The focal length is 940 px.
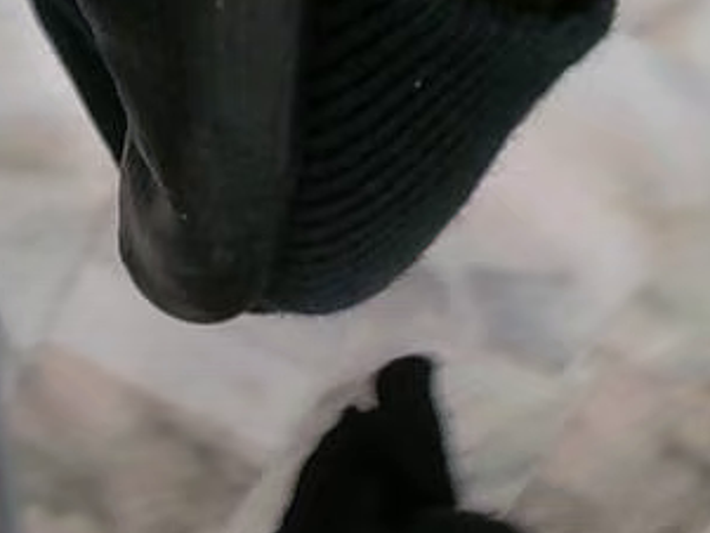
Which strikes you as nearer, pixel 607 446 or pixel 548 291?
pixel 548 291

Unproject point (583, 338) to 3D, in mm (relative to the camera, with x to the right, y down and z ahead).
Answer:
(248, 81, 1058)

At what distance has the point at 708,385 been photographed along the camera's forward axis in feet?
3.756

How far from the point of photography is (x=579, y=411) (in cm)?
112.7

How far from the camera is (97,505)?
3.491 ft

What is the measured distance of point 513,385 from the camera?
1.080 metres

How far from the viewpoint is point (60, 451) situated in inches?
39.39

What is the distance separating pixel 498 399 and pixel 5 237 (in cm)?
57.2

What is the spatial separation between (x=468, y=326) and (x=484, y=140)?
3.107 feet

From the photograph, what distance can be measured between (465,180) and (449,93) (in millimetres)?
12

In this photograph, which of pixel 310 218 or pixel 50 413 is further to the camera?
pixel 50 413

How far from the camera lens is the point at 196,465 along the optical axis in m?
1.055

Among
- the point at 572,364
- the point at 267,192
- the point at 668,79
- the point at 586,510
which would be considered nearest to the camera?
the point at 267,192

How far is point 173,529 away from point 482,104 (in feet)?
3.668

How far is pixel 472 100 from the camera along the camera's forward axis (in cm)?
6.9

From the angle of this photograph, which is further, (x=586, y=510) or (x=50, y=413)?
(x=586, y=510)

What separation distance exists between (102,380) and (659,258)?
23.25 inches

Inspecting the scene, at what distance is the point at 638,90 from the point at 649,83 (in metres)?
0.012

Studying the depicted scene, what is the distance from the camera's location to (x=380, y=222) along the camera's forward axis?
76 millimetres

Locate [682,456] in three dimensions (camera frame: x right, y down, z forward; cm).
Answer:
(41.0, 24.1, 121.6)

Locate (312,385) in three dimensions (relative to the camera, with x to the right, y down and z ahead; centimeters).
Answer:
(-4.7, 13.0, 101.8)

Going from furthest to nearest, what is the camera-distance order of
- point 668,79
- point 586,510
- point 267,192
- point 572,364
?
1. point 586,510
2. point 572,364
3. point 668,79
4. point 267,192

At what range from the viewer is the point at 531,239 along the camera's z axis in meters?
0.963
